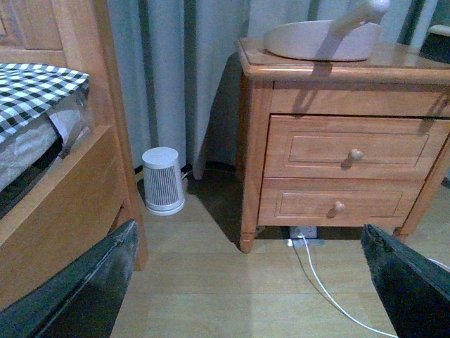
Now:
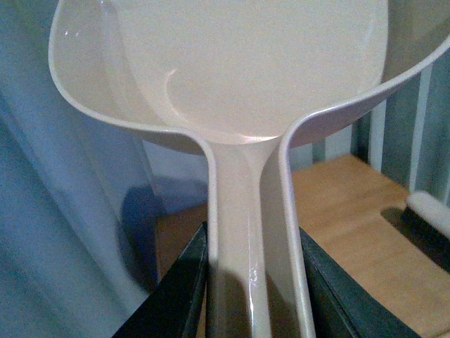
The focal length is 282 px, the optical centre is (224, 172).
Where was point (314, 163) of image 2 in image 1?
hidden
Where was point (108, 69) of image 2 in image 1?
out of view
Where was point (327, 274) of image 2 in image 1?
on the gripper
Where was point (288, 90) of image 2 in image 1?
out of view
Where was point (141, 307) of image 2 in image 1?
on the gripper
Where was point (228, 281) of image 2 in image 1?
moved
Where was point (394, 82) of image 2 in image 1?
out of view
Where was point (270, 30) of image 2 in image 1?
out of view
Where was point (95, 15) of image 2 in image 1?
out of view
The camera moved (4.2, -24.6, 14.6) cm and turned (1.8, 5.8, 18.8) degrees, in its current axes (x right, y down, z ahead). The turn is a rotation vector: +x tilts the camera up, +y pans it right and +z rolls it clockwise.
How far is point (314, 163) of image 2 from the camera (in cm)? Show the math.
Match in image 1: hidden, so can't triangulate
Depth by eye ≈ 66.7 cm
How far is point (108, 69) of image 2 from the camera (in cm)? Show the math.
Match in image 1: out of view, so can't triangulate
Depth by eye ≈ 19.2 cm
